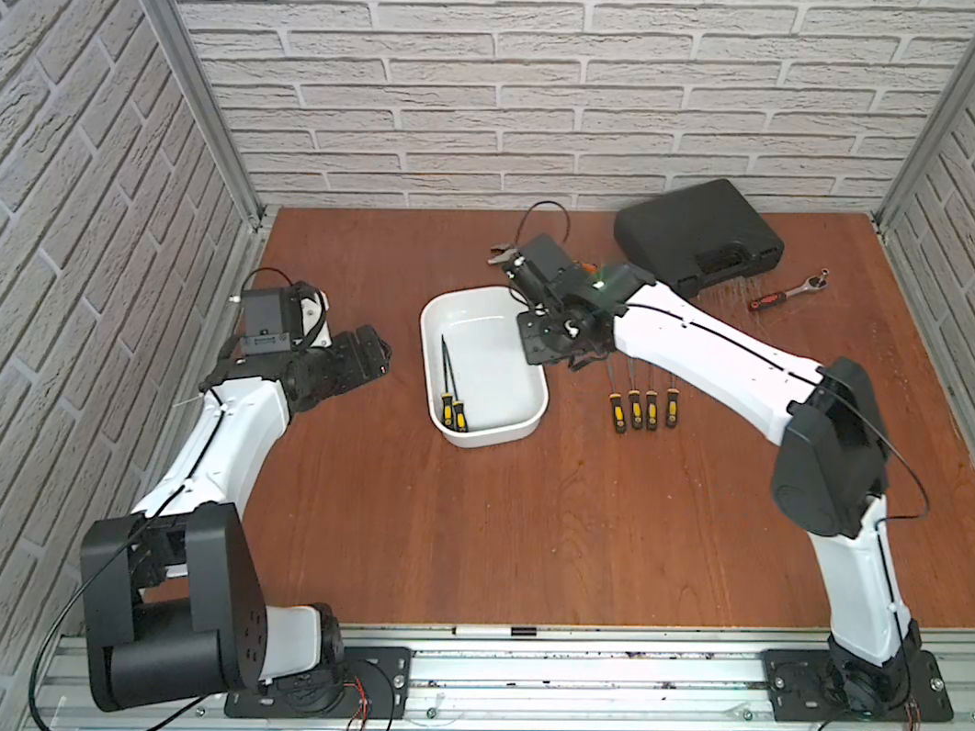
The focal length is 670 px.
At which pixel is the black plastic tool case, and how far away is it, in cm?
(719, 234), 114.8 cm
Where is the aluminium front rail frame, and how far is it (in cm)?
(594, 712), 75.0 cm
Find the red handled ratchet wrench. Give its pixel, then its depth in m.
(816, 282), 1.115 m
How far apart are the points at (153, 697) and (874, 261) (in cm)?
116.9
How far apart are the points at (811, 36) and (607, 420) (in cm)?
65.3
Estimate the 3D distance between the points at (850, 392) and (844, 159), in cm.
78.1
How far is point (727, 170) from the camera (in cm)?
120.5
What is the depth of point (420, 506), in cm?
89.2
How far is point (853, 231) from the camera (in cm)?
121.7
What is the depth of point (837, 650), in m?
0.669
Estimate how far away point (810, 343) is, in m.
1.065
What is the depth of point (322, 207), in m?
1.264
